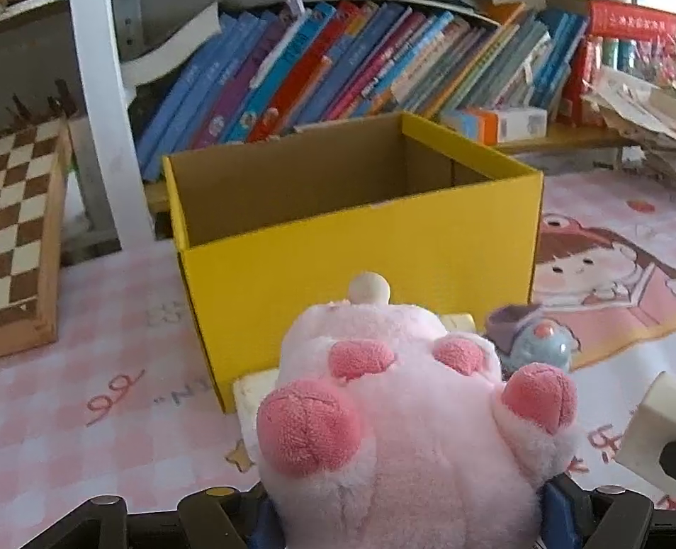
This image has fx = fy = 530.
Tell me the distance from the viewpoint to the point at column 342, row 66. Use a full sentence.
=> The distance between the lens and the point at column 342, row 66 is 62.8 centimeters.
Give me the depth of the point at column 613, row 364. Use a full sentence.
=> Measured from the camera, the point at column 613, row 364 is 33.2 centimeters away.
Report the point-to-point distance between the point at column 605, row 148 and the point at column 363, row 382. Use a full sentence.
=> The estimated distance from the point at column 363, row 382 to the point at column 605, row 148 is 72.5 centimeters.
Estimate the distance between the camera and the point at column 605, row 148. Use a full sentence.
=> The range from the camera to the point at column 605, row 148 is 69.4 centimeters.
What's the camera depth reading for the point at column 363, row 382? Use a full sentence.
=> The point at column 363, row 382 lies at roughly 11.8 centimeters from the camera.
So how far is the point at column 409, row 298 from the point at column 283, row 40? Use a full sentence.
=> A straight line from the point at column 409, row 298 to the point at column 283, row 40 would be 40.2 centimeters long.
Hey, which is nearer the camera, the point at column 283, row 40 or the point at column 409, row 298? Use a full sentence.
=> From the camera's viewpoint, the closer of the point at column 283, row 40 and the point at column 409, row 298 is the point at column 409, row 298.
